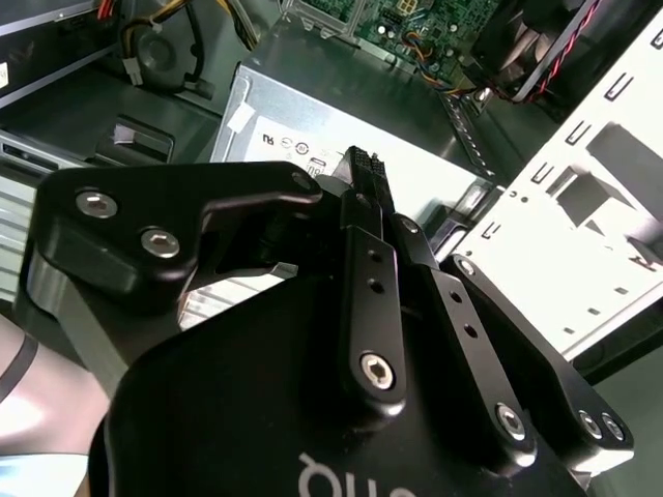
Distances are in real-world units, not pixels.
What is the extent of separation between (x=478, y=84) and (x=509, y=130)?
3.7cm

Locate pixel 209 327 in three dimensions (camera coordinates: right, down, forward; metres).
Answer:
(-0.021, 0.014, 0.072)

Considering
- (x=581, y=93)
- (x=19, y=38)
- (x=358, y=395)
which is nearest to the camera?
(x=358, y=395)

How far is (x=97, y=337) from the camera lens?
0.071 meters

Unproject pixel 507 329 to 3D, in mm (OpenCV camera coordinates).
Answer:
(47, 22, 109)

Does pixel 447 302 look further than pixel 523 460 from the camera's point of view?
Yes

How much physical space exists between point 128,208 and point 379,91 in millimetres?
203

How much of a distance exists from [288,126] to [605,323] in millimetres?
496

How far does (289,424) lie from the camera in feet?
0.207

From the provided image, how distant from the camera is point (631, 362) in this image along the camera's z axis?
1.765m

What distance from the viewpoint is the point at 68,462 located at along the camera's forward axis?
388 millimetres

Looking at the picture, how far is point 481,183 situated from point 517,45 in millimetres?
82

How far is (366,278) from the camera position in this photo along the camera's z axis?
0.294 feet

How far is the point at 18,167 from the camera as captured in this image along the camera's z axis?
21.1 cm

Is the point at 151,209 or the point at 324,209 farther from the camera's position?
the point at 324,209

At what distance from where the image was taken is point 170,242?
0.077m

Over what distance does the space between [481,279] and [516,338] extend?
24 mm

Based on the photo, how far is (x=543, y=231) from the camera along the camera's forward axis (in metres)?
0.421

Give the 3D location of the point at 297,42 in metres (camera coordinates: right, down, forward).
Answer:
(-0.019, -0.125, 0.250)

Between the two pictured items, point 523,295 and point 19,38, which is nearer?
point 19,38

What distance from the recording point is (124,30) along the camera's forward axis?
0.297 m

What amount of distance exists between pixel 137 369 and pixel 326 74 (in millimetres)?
204

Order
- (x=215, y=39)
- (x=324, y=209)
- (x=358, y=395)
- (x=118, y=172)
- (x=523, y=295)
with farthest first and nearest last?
1. (x=523, y=295)
2. (x=215, y=39)
3. (x=324, y=209)
4. (x=118, y=172)
5. (x=358, y=395)
